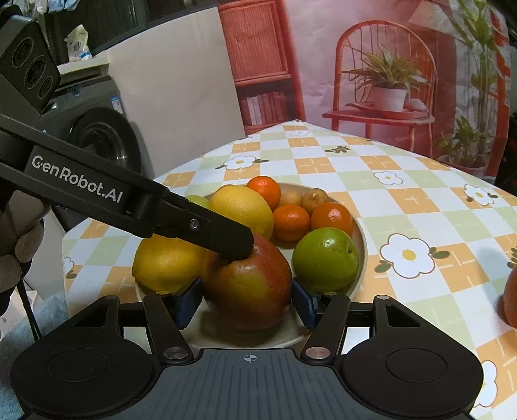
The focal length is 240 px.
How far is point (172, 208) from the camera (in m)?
0.09
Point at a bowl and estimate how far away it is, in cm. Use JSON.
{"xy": [205, 330], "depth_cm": 15.6}
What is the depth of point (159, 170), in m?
1.26
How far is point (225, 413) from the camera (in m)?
0.04
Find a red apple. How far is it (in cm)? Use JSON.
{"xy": [250, 290], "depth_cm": 11.3}
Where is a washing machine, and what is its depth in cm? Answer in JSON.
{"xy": [83, 114], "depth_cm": 74.3}
